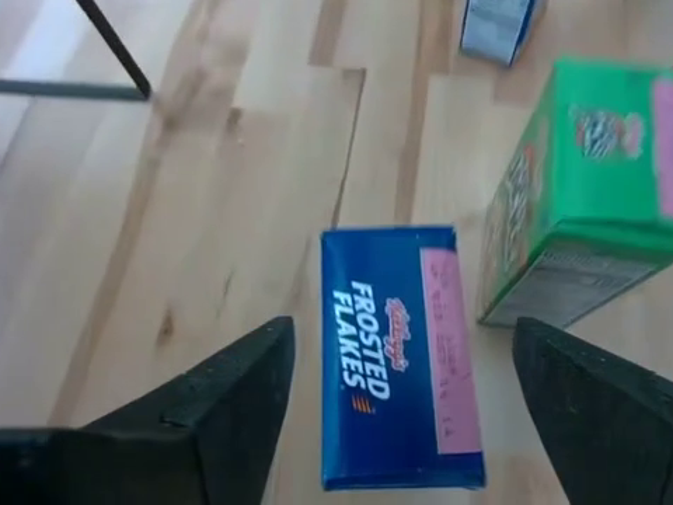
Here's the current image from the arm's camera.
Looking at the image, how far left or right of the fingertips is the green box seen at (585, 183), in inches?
2.3in right
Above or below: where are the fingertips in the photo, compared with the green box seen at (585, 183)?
below
